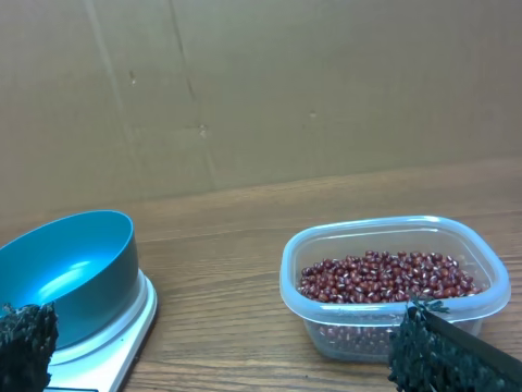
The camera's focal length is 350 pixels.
Moving the tub seen at x=352, y=335 horizontally to reach the bowl seen at x=48, y=277: right or left?
left
Compared with the tub seen at x=352, y=335, is the bowl seen at x=48, y=277 farther from the camera or closer to it?
farther
Should the gripper move down or up in the image if it needs to back off from the tub seen at x=352, y=335?
up
